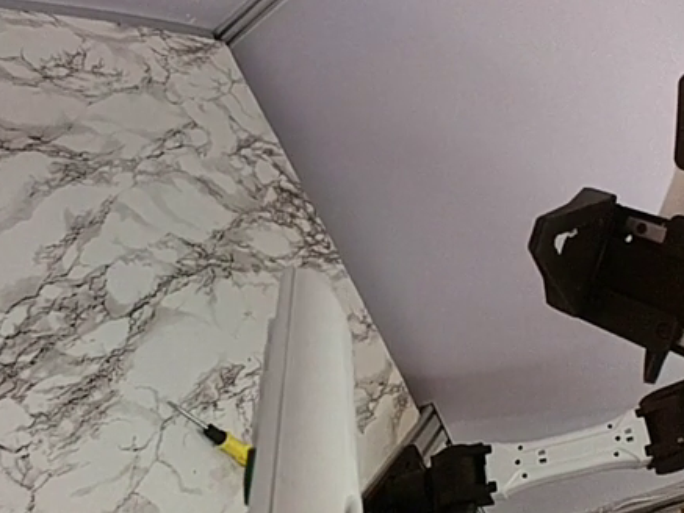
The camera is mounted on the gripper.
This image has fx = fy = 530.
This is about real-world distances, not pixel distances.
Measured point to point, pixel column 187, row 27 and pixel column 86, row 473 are 68.4 cm apart.
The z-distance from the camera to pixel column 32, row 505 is 31.3 cm.
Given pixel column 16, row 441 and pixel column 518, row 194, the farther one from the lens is pixel column 518, row 194.
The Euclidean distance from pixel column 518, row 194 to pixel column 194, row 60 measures 51.7 cm.
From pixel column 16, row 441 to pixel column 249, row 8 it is 76.3 cm.
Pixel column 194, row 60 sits 74.5 cm from the camera.
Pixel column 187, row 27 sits 77.4 cm from the camera.
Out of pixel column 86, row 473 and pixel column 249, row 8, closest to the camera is pixel column 86, row 473.
